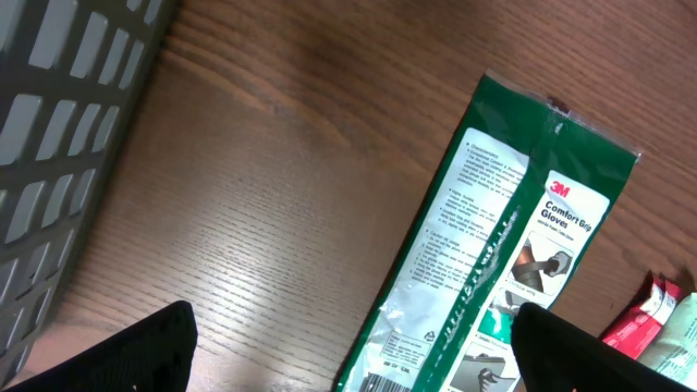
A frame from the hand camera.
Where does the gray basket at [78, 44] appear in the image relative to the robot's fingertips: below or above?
Above.
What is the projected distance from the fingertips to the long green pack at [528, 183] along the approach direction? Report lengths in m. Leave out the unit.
0.16
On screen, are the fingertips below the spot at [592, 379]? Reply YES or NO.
NO.
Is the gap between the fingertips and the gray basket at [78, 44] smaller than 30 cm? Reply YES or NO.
YES.
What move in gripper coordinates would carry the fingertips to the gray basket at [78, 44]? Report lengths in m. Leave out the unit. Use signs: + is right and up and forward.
[-0.10, 0.07, 0.08]
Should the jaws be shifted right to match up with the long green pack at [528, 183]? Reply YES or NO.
YES.
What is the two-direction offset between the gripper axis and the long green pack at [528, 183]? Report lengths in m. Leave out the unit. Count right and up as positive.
[0.13, -0.03]
